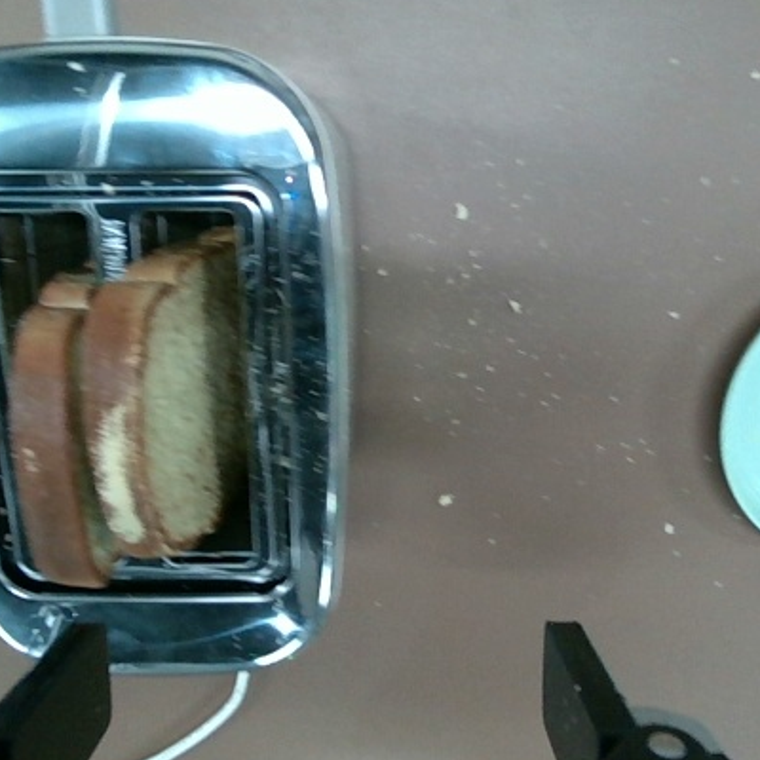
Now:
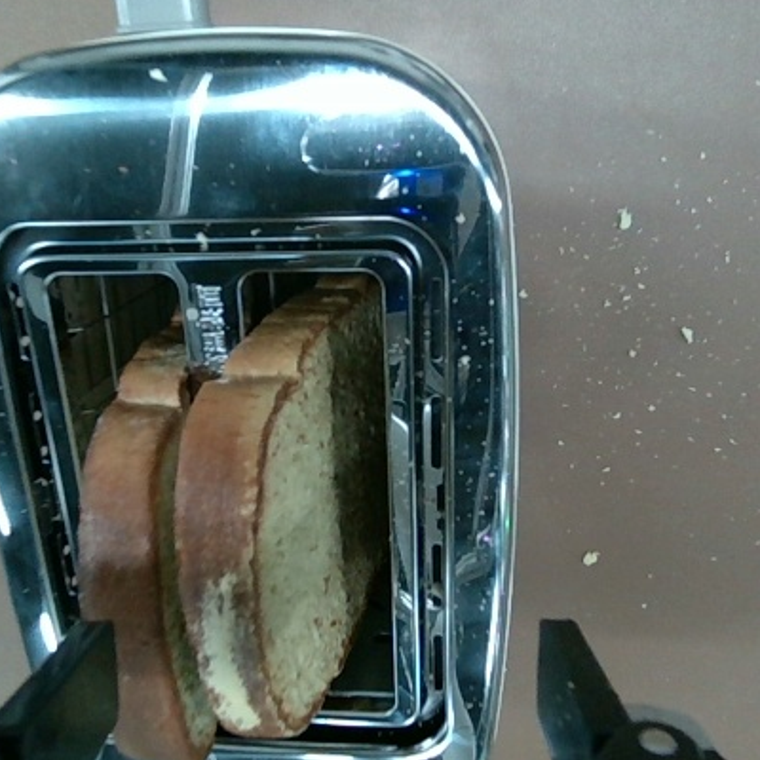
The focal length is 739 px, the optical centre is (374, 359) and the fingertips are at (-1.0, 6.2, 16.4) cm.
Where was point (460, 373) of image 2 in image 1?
[293, 284]
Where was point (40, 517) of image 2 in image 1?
out of view
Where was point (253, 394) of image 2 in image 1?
[140, 287]
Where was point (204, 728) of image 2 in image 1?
[104, 557]
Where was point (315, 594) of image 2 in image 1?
[190, 456]
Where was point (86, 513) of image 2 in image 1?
[13, 372]
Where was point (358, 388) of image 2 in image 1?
[229, 315]
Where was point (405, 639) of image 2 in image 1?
[261, 500]
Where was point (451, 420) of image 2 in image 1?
[289, 323]
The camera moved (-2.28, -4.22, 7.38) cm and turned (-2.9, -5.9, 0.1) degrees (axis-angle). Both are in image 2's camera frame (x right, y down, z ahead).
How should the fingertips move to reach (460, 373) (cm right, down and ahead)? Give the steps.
Match in image 1: (293, 284)
Lens distortion: small
Corrected for the turn = (293, 284) rotated by (2.9, 5.9, -0.1) degrees = (369, 247)
Disparity in y = 247 - 373 = -126 px
Pixels from centre = 247 - 359 = -112 px
Depth = (focal length * move down - pixels from centre * move ahead) / disparity = (739 * (-4.22) - (-112) * 7.38) / (-126) = (-3118.58 - (-826.56)) / (-126) = -2292.02 / (-126) = 18.2 cm
Right of the camera = (x - centre x) * depth / focal length = (460 - 374) * 18.2 / 739 = 2.1 cm
Down from the camera = (y - centre y) * depth / focal length = (373 - 359) * 18.2 / 739 = 0.3 cm
Offset = (right, down, depth) - fingertips = (2.1, 0.3, 18.2) - (-1.0, 6.2, 16.4) = (3.1, -5.9, 1.8) cm
Between the fingers? no
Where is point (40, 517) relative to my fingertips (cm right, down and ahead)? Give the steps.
Match in image 1: out of view, so can't triangulate
Depth ~ 21.0 cm
Right of the camera = (x - centre x) * depth / focal length = (40 - 374) * 21.0 / 739 = -9.5 cm
Down from the camera = (y - centre y) * depth / focal length = (517 - 359) * 21.0 / 739 = 4.5 cm
Offset = (right, down, depth) - fingertips = (-9.5, 4.5, 21.0) - (-1.0, 6.2, 16.4) = (-8.5, -1.7, 4.6) cm
Between the fingers? no
